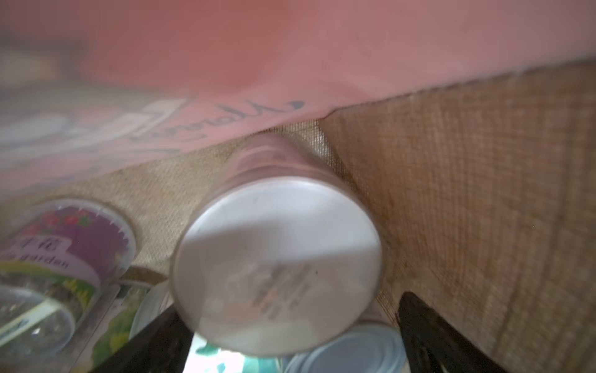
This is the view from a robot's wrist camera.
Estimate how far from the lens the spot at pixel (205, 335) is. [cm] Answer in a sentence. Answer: The picture puts the spot at pixel (205, 335) at a depth of 7.7 centimetres.
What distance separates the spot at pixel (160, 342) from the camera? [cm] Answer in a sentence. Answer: The picture puts the spot at pixel (160, 342) at a depth of 7.2 centimetres.
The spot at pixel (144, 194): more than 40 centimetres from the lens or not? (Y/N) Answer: N.
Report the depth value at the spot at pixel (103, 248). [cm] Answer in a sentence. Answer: By my estimate, the spot at pixel (103, 248) is 16.3 centimetres from the camera.
